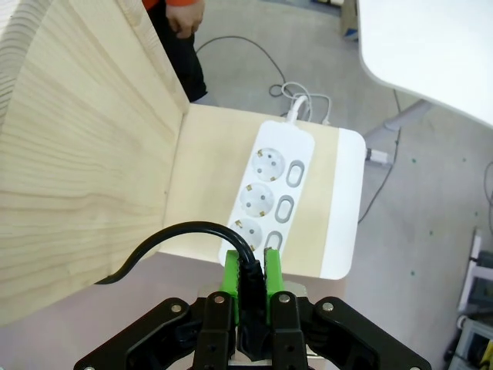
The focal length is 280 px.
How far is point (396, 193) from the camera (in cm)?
131.3
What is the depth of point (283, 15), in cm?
138.8
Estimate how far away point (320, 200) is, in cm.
35.0
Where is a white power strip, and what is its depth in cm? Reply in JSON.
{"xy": [269, 196], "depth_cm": 31.0}
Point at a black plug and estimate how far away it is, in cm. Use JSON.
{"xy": [248, 281], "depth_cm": 13.2}
